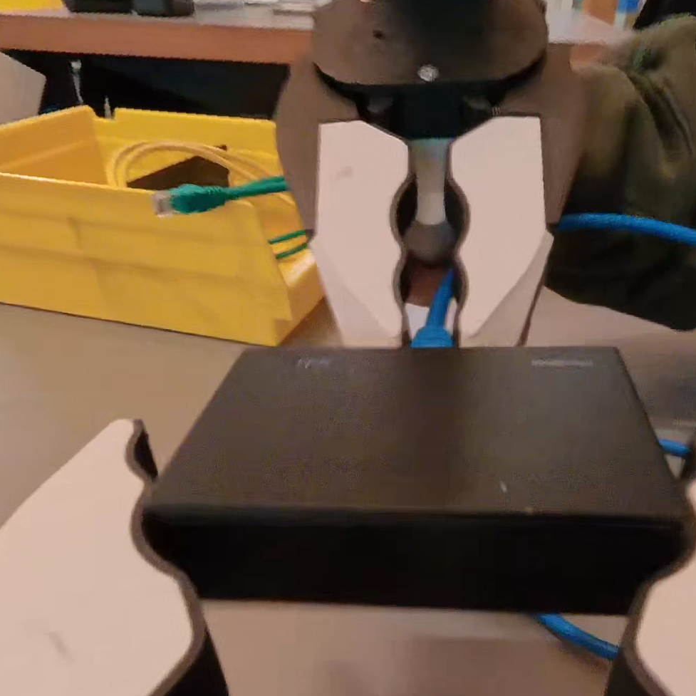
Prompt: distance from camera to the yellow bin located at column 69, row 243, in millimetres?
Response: Estimated at 433 millimetres.

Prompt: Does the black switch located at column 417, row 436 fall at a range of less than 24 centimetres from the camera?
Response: Yes.

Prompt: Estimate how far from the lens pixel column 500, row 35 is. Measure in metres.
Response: Estimated at 0.192 metres.

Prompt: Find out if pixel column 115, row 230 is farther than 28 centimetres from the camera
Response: Yes.

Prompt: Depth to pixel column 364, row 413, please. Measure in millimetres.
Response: It's about 105 millimetres away.

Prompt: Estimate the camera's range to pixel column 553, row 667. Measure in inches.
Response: The camera is 7.7 inches from pixel column 553, row 667.

